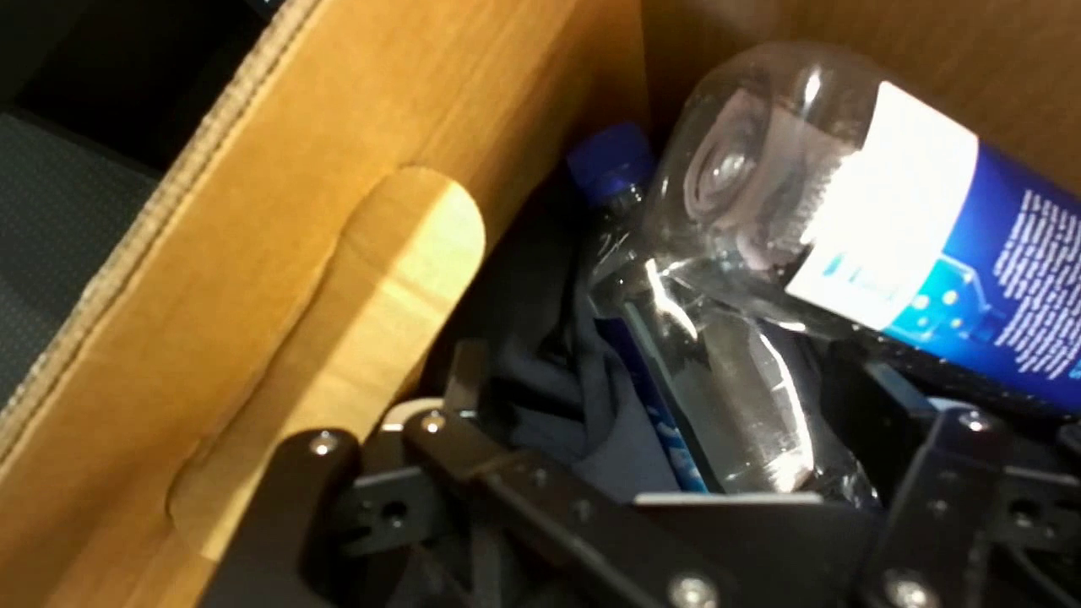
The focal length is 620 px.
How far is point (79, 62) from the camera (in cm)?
103.3
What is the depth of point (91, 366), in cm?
10.2
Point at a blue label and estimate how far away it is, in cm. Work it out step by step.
Location: (920, 228)
Edge pixels: (924, 349), (1008, 157)
Apparent size = √((1008 − 924)² + (349 − 157)²) = 210 px
Real size ≈ 5.0 cm
Depth = focal length × real size / apparent size = 620 × 5.0 / 210 = 14.8 cm
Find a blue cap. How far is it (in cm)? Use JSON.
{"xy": [614, 161], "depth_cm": 21.1}
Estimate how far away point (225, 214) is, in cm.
10.9
